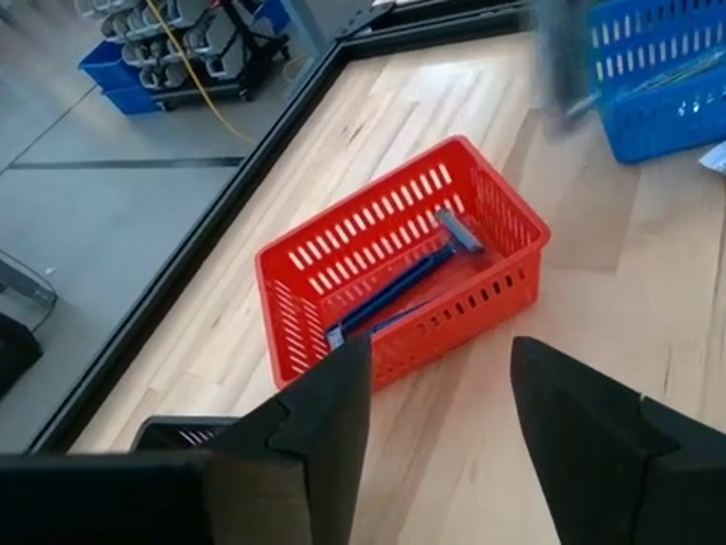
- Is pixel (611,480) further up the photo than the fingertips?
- no
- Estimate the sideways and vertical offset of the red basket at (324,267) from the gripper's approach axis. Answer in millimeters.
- left by 62 mm; down by 51 mm
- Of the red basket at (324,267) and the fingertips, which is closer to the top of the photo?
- the red basket at (324,267)
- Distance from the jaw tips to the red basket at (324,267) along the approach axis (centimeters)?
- 21 cm
